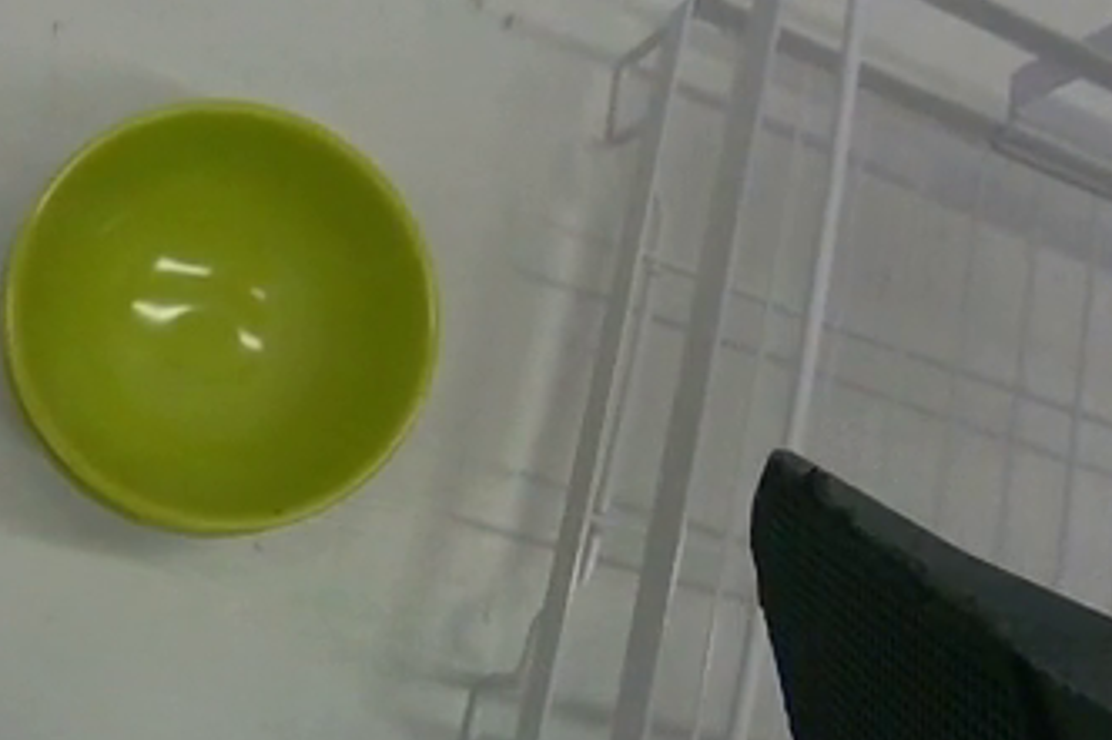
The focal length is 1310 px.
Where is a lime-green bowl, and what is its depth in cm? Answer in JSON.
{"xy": [216, 309], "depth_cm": 37.5}
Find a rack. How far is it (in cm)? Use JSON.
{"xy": [1066, 326], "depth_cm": 52.3}
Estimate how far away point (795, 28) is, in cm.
50.1
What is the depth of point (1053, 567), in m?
0.498
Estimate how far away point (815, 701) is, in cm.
12.6
